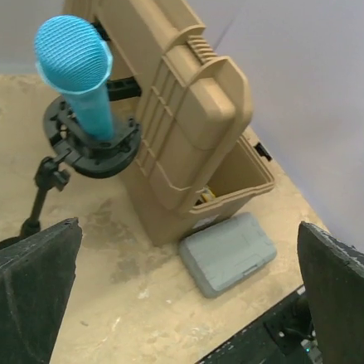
**Question:** Exercise: find the lateral displacement from the fingertips to the black shock mount at 92,140. Measure in inches. A rough figure will do. Just the number. Count right as positive.
**Answer:** -4

**Question:** How far am I from the open tan case at 183,107, measured at the fingertips? Measure in inches. A rough figure will do. Just the number.
**Answer:** 11

**Question:** how far in front of the tool tip is the black shock mount at 92,140, along the approach
Measure in inches. A rough figure will do. Just the number.
**Answer:** 7

